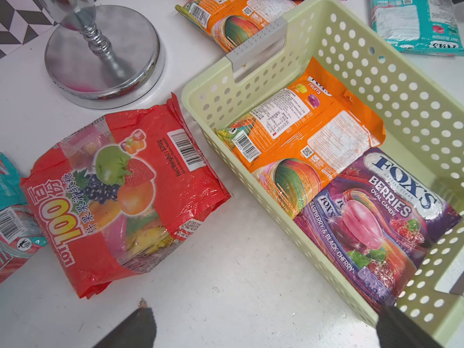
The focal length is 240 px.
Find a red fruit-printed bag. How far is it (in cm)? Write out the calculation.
Pixel: (123, 189)
Edge pixels: (88, 125), (162, 260)
Span in the image = sqrt((162 - 88)^2 + (260 - 125)^2) = 154 px
Real span ≈ 14.9 cm
Depth = focal length * real span / span in the image = 240 * 14.9 / 154 = 23.2 cm
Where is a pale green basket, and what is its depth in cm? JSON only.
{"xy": [440, 142], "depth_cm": 26.7}
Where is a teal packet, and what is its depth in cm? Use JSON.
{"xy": [412, 6], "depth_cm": 36.4}
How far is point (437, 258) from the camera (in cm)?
24.1
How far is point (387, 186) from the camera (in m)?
0.265
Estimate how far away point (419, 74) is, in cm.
24.1
